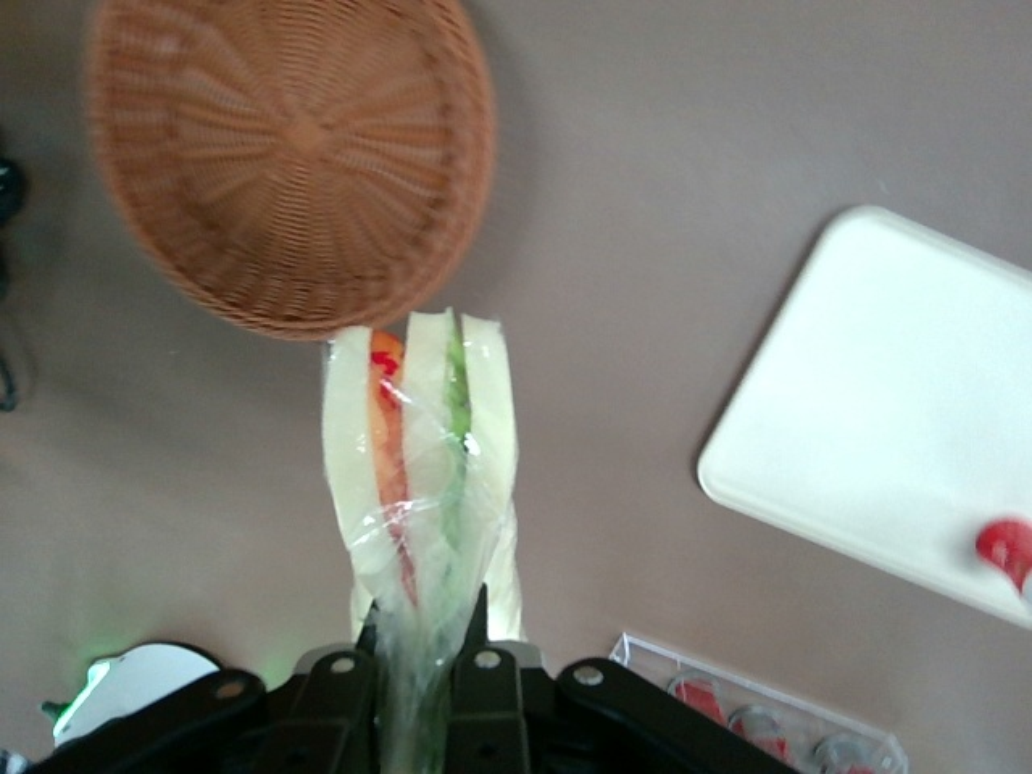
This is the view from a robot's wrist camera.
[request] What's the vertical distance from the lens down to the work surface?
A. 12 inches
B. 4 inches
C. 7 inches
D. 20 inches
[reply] D
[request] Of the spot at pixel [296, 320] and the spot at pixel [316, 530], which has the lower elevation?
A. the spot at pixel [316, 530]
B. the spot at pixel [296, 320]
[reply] A
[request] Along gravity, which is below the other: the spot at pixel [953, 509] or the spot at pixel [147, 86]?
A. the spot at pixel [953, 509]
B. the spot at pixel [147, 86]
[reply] A
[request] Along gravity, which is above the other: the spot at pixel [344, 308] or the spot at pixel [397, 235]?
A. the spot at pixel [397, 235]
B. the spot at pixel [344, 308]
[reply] B
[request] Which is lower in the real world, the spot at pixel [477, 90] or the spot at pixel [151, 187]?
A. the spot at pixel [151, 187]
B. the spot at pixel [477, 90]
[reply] A
